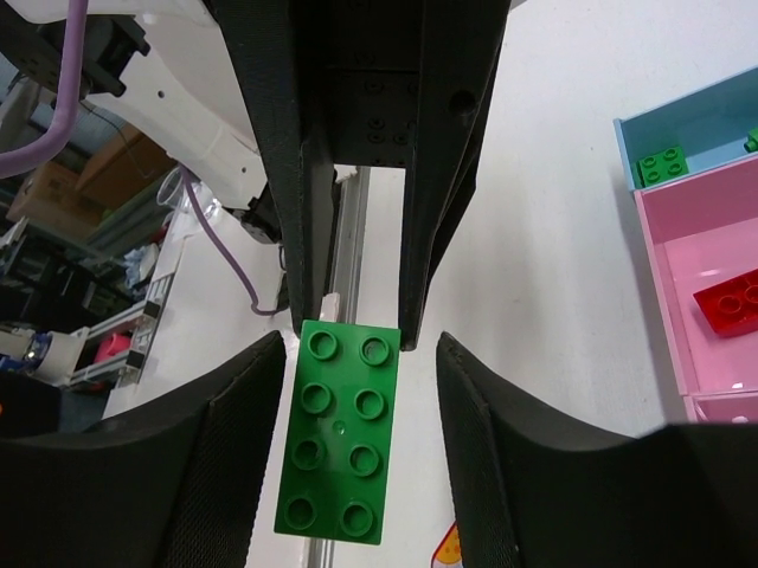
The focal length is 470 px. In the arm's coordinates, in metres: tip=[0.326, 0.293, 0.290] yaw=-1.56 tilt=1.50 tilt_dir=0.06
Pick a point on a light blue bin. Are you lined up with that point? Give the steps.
Light blue bin: pixel (711, 124)
Going straight down, the gripper lands at: (359, 342)
Offset right in the image ≈ 0.159 m
Offset up in the image ≈ 0.241 m
Image right, in the arm's axes = (cos(yaw), sin(yaw)) = (cos(-1.56), sin(-1.56)) = (0.011, -1.000)
Image up, in the arm's axes = (-sin(yaw), cos(yaw)) = (1.000, 0.011)
Move = offset right · image right + offset up · image up = 0.159 · (0.011, -1.000) + 0.241 · (1.000, 0.011) = (0.243, -0.156) m
Target = tip + move = (0.326, 0.293) + (0.243, -0.156) = (0.569, 0.137) m
Distance to move = √(0.243² + (-0.156)²) = 0.289 m
Lined up (within 0.02 m)? 0.289 ≥ 0.02, so no
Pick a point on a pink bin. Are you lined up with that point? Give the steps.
Pink bin: pixel (675, 255)
Going straight down, the gripper lands at: (359, 342)
Offset right in the image ≈ 0.103 m
Offset up in the image ≈ 0.159 m
Image right, in the arm's axes = (cos(yaw), sin(yaw)) = (cos(-1.56), sin(-1.56)) = (0.011, -1.000)
Image up, in the arm's axes = (-sin(yaw), cos(yaw)) = (1.000, 0.011)
Move = offset right · image right + offset up · image up = 0.103 · (0.011, -1.000) + 0.159 · (1.000, 0.011) = (0.160, -0.101) m
Target = tip + move = (0.326, 0.293) + (0.160, -0.101) = (0.486, 0.192) m
Distance to move = √(0.160² + (-0.101)²) = 0.189 m
Lined up (within 0.02 m)? 0.189 ≥ 0.02, so no
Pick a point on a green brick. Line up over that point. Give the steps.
Green brick: pixel (340, 432)
Going straight down, the gripper lands at: (359, 342)
Offset right in the image ≈ -0.003 m
Offset up in the image ≈ -0.029 m
Image right, in the arm's axes = (cos(yaw), sin(yaw)) = (cos(-1.56), sin(-1.56)) = (0.011, -1.000)
Image up, in the arm's axes = (-sin(yaw), cos(yaw)) = (1.000, 0.011)
Move = offset right · image right + offset up · image up = -0.003 · (0.011, -1.000) + (-0.029) · (1.000, 0.011) = (-0.029, 0.003) m
Target = tip + move = (0.326, 0.293) + (-0.029, 0.003) = (0.297, 0.296) m
Distance to move = √((-0.029)² + 0.003²) = 0.029 m
Lined up to begin with (within 0.02 m)? 0.029 ≥ 0.02, so no
